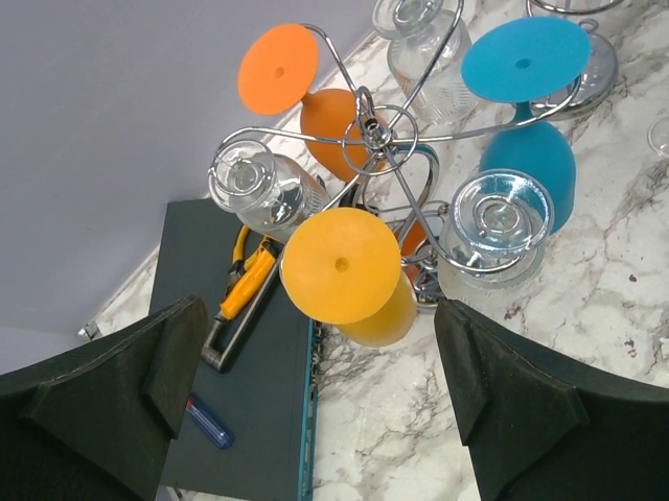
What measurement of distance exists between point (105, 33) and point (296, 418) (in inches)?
21.06

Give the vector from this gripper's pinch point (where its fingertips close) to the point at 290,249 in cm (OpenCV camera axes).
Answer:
(-2.4, -2.2, 11.5)

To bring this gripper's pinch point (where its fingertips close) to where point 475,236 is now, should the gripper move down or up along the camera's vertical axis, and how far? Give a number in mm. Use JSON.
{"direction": "up", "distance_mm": 30}

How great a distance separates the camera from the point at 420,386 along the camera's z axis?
541mm

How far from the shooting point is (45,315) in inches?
27.83

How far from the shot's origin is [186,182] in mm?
716

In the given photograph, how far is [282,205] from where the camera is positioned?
32.2cm

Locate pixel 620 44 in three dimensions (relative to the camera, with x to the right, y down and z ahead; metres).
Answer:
(0.406, -0.304, 0.583)

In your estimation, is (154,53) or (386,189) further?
(386,189)

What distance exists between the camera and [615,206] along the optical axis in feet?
1.724

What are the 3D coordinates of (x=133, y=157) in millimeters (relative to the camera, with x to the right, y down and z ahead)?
(-312, -151, 621)

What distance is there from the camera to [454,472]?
500 mm

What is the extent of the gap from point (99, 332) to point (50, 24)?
513mm

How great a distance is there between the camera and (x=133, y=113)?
57.6cm

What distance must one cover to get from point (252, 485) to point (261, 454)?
0.040 m

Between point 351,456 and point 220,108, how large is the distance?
0.562 meters

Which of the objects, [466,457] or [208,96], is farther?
[208,96]

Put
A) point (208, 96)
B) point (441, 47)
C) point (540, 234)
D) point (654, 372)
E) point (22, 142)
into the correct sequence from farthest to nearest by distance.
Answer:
point (208, 96), point (22, 142), point (654, 372), point (441, 47), point (540, 234)

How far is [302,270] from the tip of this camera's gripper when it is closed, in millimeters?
111

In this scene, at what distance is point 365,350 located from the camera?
578 mm

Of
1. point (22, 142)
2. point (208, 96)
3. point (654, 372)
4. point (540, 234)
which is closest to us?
point (540, 234)

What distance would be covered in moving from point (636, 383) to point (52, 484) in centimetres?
10.7

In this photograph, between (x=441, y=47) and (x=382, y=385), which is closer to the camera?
(x=441, y=47)

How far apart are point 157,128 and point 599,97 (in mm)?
638

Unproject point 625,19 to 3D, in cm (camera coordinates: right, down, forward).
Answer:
(41.8, -34.4, 59.0)

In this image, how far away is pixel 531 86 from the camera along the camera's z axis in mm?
247

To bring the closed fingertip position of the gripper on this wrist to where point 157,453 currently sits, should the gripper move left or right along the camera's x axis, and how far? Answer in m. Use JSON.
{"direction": "left", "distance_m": 0.043}
